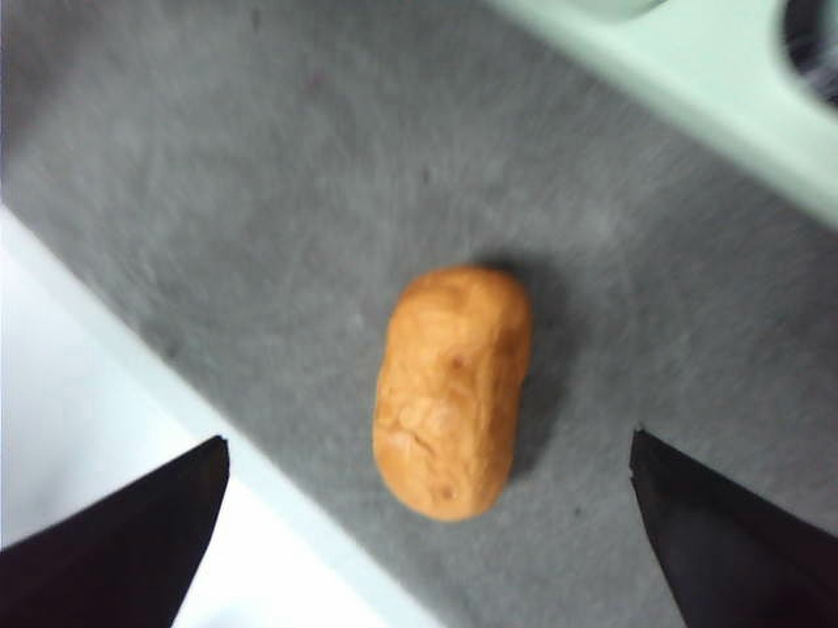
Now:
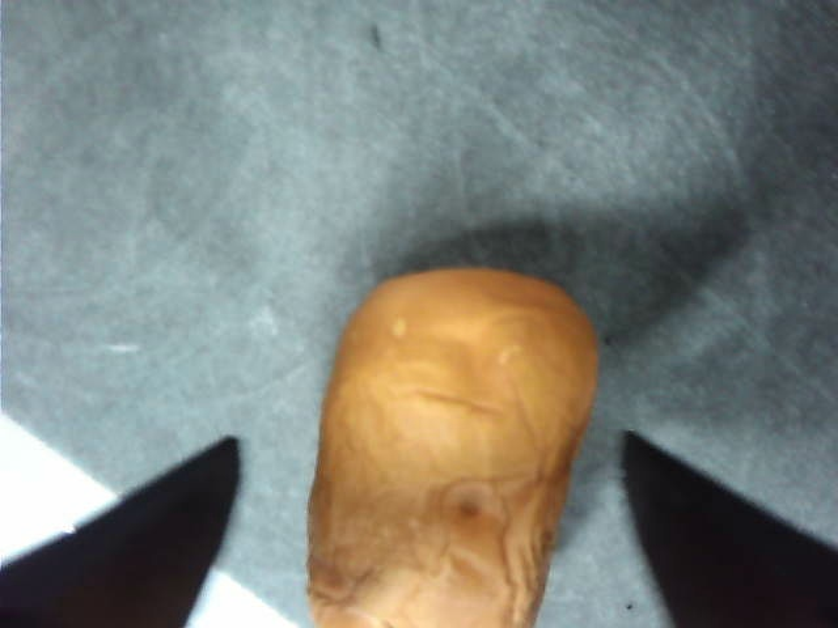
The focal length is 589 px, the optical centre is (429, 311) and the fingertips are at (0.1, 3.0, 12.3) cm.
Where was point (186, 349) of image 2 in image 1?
[309, 340]
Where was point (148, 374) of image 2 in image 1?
[284, 355]
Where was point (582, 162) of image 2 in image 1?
[529, 231]
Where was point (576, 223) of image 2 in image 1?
[527, 261]
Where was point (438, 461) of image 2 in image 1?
[441, 339]
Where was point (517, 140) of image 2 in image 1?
[496, 221]
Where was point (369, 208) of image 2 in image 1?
[418, 258]
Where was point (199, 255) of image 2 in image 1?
[325, 284]
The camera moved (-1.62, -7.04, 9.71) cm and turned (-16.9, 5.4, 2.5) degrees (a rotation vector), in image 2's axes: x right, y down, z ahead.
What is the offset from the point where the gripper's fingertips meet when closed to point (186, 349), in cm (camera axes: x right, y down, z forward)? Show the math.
In image 1: (309, 340)
Lens distortion: small
Corrected for the turn = (309, 340) rotated by (16.9, -5.4, -2.5) degrees = (243, 169)
Shift in y = 169 - 349 = -180 px
Pixels from centre = 169 - 311 = -142 px
Depth = (focal length × move down - pixels from centre × move ahead) / shift = (589 × (-7.04) - (-142) × 9.71) / (-180) = (-4146.56 - (-1378.82)) / (-180) = -2767.74 / (-180) = 15.4 cm
Right of the camera = (x - centre x) × depth / focal length = (186 - 429) × 15.4 / 589 = -6.4 cm
Down from the camera = (y - centre y) × depth / focal length = (349 - 311) × 15.4 / 589 = 1.0 cm
Offset = (right, down, depth) - fingertips = (-6.4, 1.0, 15.4) - (0.1, 3.0, 12.3) = (-6.5, -2.0, 3.1) cm
If I closed now, would that point be between the fingertips? no
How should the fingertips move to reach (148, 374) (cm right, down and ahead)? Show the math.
In image 1: (284, 355)
Lens distortion: small
Corrected for the turn = (284, 355) rotated by (16.9, -5.4, -2.5) degrees = (218, 186)
Shift in y = 186 - 374 = -188 px
Pixels from centre = 186 - 311 = -125 px
Depth = (focal length × move down - pixels from centre × move ahead) / shift = (589 × (-7.04) - (-125) × 9.71) / (-188) = (-4146.56 - (-1213.75)) / (-188) = -2932.81 / (-188) = 15.6 cm
Right of the camera = (x - centre x) × depth / focal length = (148 - 429) × 15.6 / 589 = -7.4 cm
Down from the camera = (y - centre y) × depth / focal length = (374 - 311) × 15.6 / 589 = 1.7 cm
Offset = (right, down, depth) - fingertips = (-7.4, 1.7, 15.6) - (0.1, 3.0, 12.3) = (-7.5, -1.3, 3.3) cm
If I closed now, would that point be between the fingertips? no
